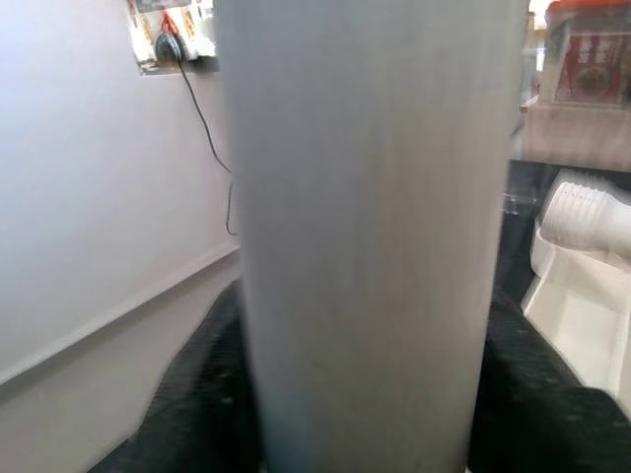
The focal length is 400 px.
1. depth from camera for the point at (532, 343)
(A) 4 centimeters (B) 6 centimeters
B
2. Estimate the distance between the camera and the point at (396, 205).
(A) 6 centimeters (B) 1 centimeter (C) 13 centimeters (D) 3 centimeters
A
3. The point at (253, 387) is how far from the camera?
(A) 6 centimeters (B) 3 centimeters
A
